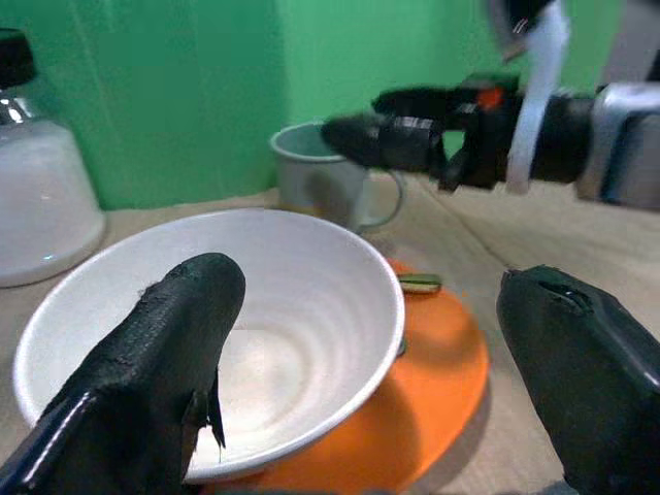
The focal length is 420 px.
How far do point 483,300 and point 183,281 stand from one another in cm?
25.9

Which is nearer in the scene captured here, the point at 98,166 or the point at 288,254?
the point at 288,254

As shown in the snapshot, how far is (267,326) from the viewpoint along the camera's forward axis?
252mm

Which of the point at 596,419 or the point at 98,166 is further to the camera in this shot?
the point at 98,166

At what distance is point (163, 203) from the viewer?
42.0cm

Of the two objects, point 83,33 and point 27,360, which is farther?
point 83,33

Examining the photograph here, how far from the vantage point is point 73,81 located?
1.115 feet

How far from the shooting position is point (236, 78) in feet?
1.24

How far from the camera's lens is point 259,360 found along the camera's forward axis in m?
0.24

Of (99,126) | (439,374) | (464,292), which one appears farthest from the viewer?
(99,126)

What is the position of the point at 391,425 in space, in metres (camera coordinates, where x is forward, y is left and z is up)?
(0.212, -0.029, -0.090)

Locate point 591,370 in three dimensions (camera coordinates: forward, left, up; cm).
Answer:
(6.9, -4.2, -2.0)

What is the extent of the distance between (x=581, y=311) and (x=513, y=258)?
0.29 meters

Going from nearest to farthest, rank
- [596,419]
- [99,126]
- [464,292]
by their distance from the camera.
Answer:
[596,419] → [464,292] → [99,126]

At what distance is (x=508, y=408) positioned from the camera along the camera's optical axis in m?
0.23

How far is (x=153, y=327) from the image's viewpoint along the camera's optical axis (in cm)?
6.7

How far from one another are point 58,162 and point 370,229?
0.25m

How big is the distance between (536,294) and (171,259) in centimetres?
20.9

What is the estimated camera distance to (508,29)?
20.1 centimetres

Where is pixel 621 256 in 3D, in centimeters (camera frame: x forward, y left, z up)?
(34.9, -24.1, -0.7)

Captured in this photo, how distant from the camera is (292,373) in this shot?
22.8 cm

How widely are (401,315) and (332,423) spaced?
2.39 inches
